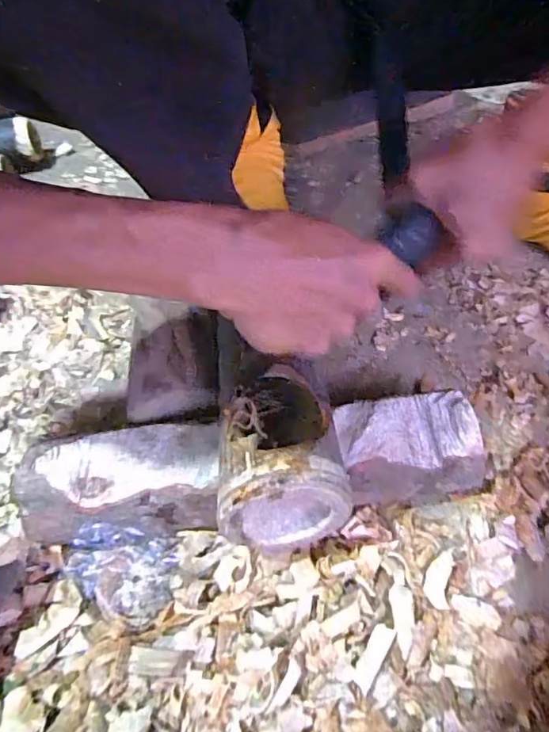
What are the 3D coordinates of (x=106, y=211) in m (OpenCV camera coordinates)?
(-0.077, -0.073, 0.236)

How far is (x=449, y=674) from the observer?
0.32 m

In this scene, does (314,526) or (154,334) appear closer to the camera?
(314,526)

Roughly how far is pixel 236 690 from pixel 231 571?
2.44 inches

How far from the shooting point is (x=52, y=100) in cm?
25.4

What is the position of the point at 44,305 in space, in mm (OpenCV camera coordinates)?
(-226, -65, 531)

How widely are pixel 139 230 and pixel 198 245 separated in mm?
27

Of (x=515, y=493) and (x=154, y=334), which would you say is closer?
(x=515, y=493)

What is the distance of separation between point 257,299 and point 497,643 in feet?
0.86

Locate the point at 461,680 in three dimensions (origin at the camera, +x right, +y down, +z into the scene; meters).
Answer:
(0.111, 0.181, 0.318)

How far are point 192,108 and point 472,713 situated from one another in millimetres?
398

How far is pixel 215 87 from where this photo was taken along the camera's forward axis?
1.050 ft

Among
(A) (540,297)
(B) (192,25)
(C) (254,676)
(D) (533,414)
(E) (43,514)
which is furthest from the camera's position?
(A) (540,297)

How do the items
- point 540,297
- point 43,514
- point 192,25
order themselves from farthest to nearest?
1. point 540,297
2. point 43,514
3. point 192,25

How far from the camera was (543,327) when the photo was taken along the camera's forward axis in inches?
18.08

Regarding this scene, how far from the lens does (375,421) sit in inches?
14.48

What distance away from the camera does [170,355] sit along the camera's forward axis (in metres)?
0.40

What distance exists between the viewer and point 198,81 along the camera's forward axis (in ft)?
1.02

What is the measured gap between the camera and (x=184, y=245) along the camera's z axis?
0.24 meters

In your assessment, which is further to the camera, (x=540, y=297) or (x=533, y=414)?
(x=540, y=297)

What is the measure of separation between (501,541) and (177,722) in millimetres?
222

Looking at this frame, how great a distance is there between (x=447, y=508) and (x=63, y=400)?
1.072 feet

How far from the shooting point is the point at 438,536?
37.5 centimetres
